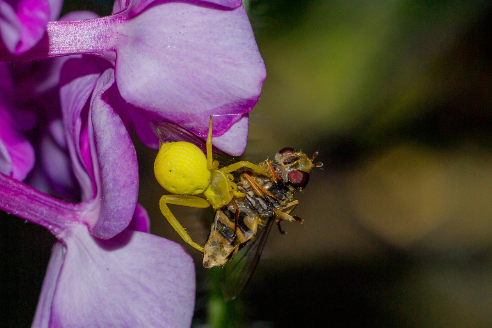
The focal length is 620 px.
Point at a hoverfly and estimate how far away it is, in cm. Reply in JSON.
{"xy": [228, 197], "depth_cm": 4.4}
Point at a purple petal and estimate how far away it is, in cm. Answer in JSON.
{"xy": [113, 165], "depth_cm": 3.6}
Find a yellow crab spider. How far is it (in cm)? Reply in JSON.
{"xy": [194, 180], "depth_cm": 3.9}
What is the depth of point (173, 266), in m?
0.04
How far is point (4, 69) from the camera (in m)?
0.04
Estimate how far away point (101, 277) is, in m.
0.04
